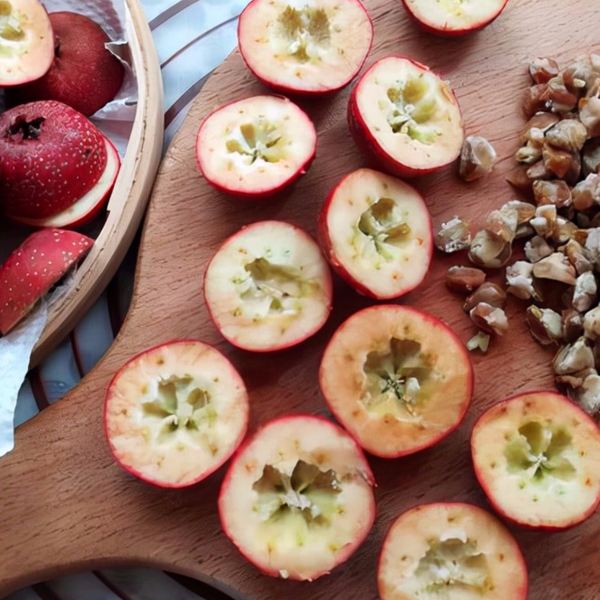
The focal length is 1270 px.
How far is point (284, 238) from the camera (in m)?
0.227
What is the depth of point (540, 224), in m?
0.233
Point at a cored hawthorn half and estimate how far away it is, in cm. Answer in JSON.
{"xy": [298, 497], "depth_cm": 21.7}
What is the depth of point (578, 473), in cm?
22.0
